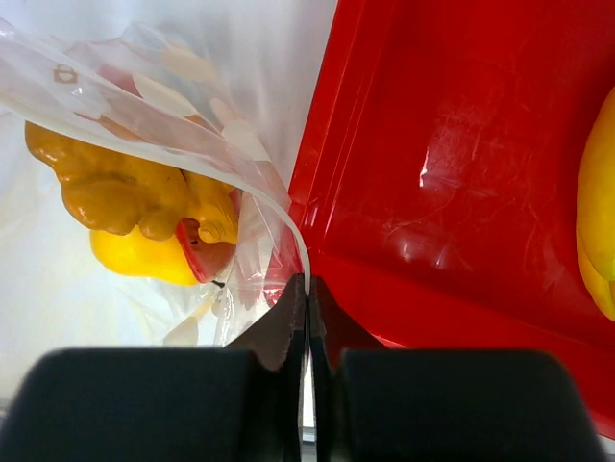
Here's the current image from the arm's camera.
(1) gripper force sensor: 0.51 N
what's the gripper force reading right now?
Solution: 0.51 N
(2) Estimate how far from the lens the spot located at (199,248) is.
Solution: Roughly 25.7 centimetres.
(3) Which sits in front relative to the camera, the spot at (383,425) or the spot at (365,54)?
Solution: The spot at (383,425).
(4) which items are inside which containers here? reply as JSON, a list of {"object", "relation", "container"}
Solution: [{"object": "ginger-like knobbly brown item", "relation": "in", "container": "clear plastic bag"}, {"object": "yellow and red item", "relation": "in", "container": "clear plastic bag"}, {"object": "yellow rounded item", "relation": "in", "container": "red tray"}]
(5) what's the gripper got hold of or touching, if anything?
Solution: the edge of the clear plastic bag
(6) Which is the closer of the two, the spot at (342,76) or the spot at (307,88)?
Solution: The spot at (342,76).
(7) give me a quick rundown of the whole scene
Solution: A dark two-fingered gripper is at the edge of a clear plastic bag, which has a knobbly brown ginger-like item and a yellow and red item in it. To the right is a red tray with a yellow rounded item partly in view. The surface under the bag is white.
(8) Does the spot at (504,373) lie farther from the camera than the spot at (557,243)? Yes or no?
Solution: No.
